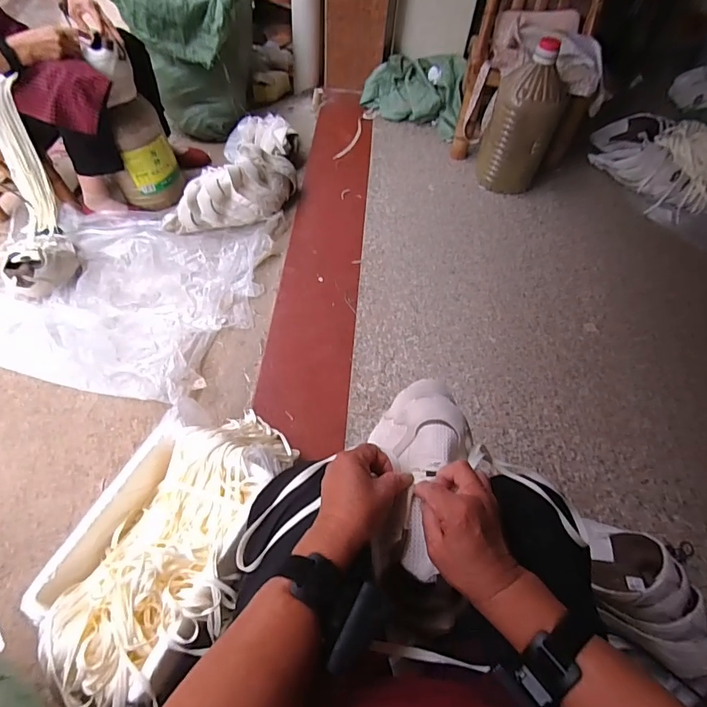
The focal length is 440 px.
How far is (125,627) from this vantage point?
24.15 inches

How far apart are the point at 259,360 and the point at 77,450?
43.7 cm

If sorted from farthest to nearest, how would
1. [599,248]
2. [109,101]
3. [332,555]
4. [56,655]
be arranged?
[599,248], [109,101], [56,655], [332,555]

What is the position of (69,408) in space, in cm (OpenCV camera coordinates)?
(-66.5, 12.9, 103.6)

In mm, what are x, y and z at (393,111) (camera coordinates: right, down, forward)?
(152, -914, 1674)

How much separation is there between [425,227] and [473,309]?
0.315 metres

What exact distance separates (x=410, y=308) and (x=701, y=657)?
2.774ft

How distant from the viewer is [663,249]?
4.180ft

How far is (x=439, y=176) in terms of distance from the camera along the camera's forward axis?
1492 millimetres

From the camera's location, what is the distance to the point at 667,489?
36.05 inches

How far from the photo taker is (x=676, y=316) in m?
1.119

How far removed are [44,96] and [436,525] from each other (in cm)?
132.1

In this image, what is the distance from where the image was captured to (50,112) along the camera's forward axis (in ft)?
3.576

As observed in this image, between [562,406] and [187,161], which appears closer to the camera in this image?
[562,406]

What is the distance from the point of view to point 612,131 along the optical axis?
1.645m

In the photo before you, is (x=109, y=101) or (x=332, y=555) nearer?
(x=332, y=555)

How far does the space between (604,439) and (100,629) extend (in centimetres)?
98.6

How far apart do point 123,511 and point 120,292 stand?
0.679m

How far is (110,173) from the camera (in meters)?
1.286

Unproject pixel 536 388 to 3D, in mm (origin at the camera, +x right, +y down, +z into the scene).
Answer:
(433, 82, 1045)

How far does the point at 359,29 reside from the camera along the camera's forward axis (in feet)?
5.284

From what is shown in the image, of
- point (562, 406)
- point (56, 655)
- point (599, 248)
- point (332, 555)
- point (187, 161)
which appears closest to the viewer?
point (332, 555)

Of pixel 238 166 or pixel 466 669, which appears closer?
pixel 466 669
